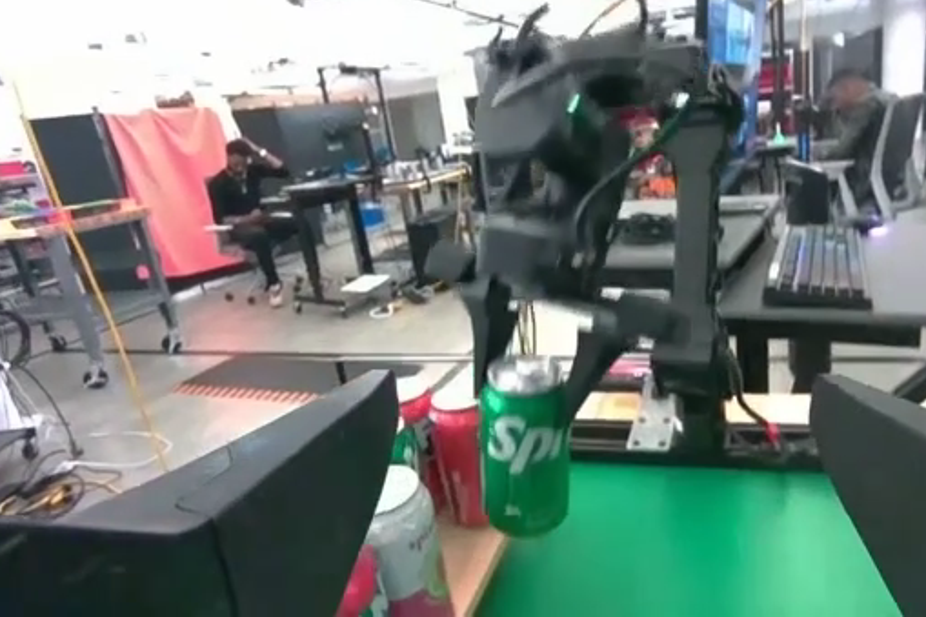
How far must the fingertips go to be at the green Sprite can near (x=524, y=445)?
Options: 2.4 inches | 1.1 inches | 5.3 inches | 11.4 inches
11.4 inches

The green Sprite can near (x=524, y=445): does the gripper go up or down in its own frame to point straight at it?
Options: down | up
down

